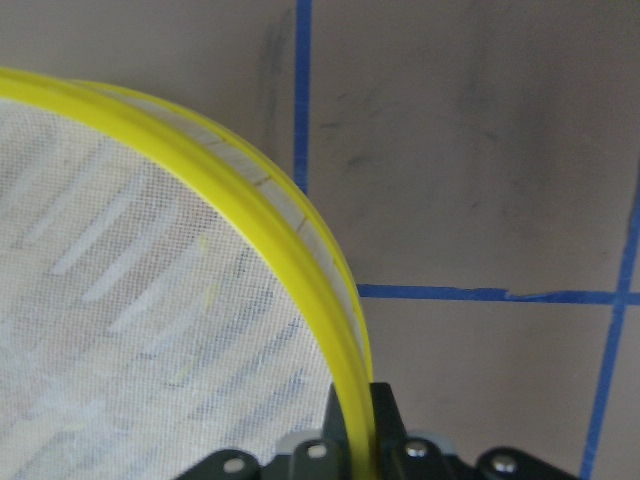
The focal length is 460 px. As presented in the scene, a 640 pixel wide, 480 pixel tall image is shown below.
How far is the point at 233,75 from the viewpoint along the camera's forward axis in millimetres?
312

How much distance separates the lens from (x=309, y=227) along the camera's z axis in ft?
0.43

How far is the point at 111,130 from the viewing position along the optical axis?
10.3cm

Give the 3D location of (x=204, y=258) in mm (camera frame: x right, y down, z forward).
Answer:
(-37, 7, 140)

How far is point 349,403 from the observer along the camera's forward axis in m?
0.12

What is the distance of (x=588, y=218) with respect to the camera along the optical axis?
0.32 meters

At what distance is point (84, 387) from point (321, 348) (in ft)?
0.33

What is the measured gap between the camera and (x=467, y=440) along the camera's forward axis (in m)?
0.37

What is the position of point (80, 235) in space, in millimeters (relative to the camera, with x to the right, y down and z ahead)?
(-77, 0, 145)

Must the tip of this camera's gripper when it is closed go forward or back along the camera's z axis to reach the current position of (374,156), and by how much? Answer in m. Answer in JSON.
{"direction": "forward", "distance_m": 0.161}

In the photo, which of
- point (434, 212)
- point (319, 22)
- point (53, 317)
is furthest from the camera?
point (434, 212)

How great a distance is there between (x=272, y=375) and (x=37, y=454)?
0.310 feet

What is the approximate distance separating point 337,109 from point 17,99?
0.756 ft

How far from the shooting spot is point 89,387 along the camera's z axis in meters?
0.16

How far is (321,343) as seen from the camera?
10.9 cm

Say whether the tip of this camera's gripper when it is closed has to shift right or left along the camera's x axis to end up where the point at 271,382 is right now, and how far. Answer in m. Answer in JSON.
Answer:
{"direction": "left", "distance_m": 0.028}

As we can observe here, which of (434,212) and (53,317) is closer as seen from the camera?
(53,317)

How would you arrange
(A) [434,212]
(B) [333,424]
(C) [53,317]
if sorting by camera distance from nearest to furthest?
(B) [333,424] → (C) [53,317] → (A) [434,212]

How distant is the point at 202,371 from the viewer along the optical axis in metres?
0.15

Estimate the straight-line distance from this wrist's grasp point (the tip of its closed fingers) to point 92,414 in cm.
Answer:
9.3

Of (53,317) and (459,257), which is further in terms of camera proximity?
(459,257)

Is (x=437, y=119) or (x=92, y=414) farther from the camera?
(x=437, y=119)

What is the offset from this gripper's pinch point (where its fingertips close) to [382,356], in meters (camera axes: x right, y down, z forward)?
(0.033, 0.032, 0.196)

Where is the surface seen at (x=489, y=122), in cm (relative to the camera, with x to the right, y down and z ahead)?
(11.0, -7.7, 31.2)

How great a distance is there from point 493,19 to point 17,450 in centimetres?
33.5

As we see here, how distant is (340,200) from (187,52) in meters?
0.14

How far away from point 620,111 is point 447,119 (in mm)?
114
